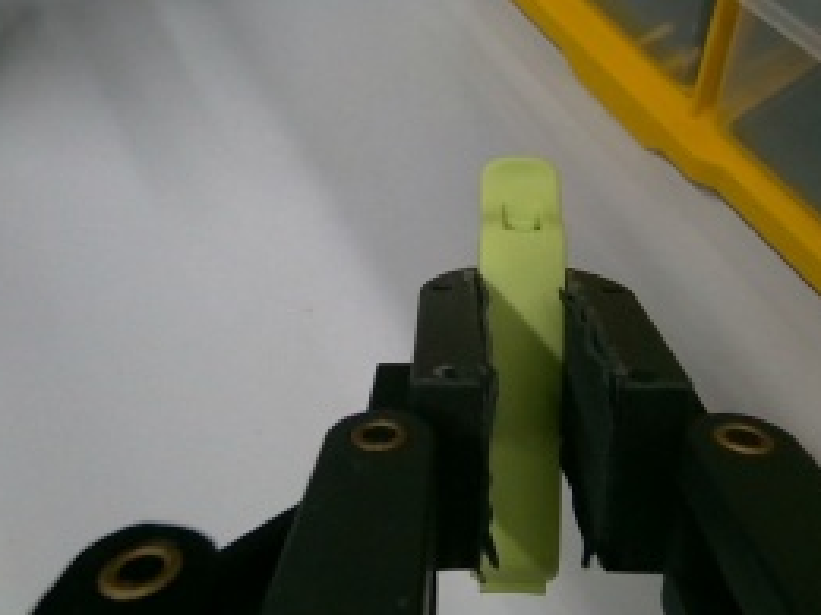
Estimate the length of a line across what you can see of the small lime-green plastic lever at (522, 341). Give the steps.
Physical size ≈ 5.6 cm
Opposite edges: (522, 159), (522, 591)
Apparent size = 591 - 159 = 432 px
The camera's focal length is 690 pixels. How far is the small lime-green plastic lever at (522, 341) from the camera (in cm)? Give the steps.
Depth = focal length * physical size / apparent size = 690 * 5.6 / 432 = 8.9 cm
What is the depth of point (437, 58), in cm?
30.7
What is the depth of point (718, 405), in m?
0.22
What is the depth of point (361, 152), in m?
0.29
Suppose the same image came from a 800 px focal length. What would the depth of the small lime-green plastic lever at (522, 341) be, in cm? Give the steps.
Depth = focal length * physical size / apparent size = 800 * 5.6 / 432 = 10.4 cm
